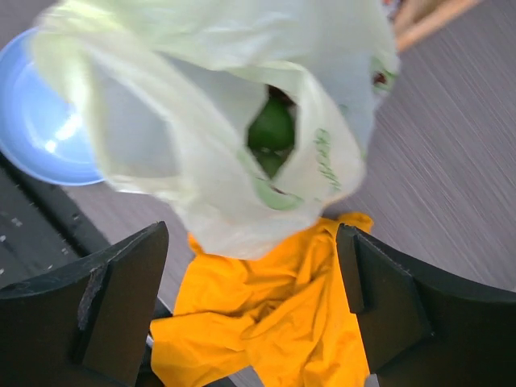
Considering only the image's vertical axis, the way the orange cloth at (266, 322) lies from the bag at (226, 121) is down.
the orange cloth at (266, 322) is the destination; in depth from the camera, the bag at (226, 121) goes farther
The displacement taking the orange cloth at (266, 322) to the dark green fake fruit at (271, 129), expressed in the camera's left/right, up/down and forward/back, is 0.5 cm to the right, 23.9 cm up and 2.8 cm back.
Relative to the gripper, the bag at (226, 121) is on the left.
